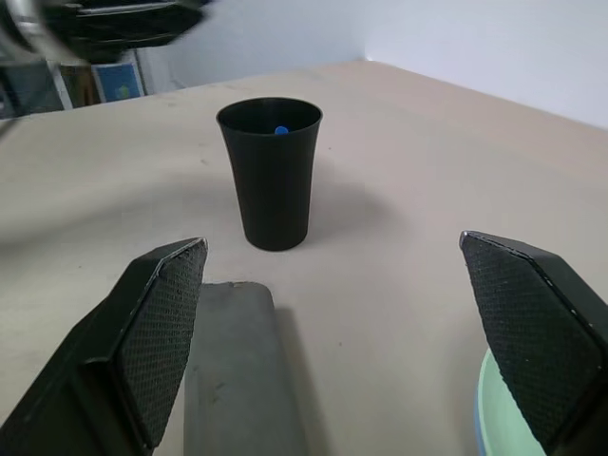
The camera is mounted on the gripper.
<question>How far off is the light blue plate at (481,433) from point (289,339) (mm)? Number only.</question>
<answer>117</answer>
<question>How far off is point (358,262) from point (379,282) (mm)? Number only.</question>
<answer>28</answer>
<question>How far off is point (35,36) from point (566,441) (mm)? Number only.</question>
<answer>326</answer>
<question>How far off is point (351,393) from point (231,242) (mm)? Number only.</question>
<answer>172</answer>
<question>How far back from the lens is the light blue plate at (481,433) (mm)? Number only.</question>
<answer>172</answer>
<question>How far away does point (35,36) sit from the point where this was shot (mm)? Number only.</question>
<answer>244</answer>
